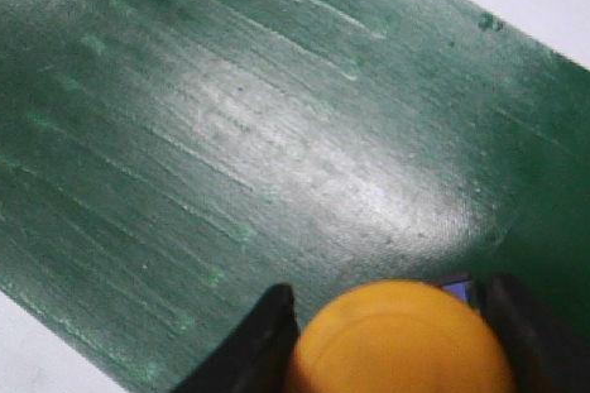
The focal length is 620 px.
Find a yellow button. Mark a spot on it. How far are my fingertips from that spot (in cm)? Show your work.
Where the fingertips would meet: at (402, 330), depth ≈ 11.7 cm
Yellow button: at (399, 389), depth ≈ 8.9 cm
Forward = object depth - fingertip depth = 8.9 - 11.7 = -2.8 cm
Right of the fingertips ≈ -0.1 cm
Down from the fingertips ≈ 0.1 cm
Straight-line distance = √(forward² + right² + down²) = √((-2.8)² + (-0.1)² + 0.1²) = 2.8 cm
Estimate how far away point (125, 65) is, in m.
0.188
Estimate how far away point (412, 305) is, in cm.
9.5
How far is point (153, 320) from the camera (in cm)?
17.5
